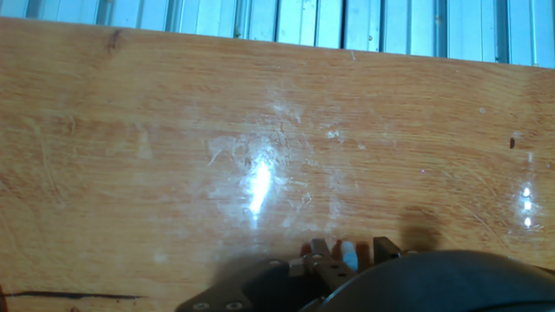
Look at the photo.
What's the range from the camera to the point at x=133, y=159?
24.2 cm or so.
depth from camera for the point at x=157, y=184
Close to 24.0 cm.
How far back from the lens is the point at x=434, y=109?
The camera is 26.3 cm from the point at x=434, y=109.
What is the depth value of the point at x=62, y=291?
Somewhere near 22.6 cm.
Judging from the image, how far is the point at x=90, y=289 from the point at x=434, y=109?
About 24.1 cm, straight-line.
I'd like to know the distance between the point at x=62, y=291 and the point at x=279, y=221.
The distance is about 13.1 cm.
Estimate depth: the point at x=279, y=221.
Maybe 24.3 cm.
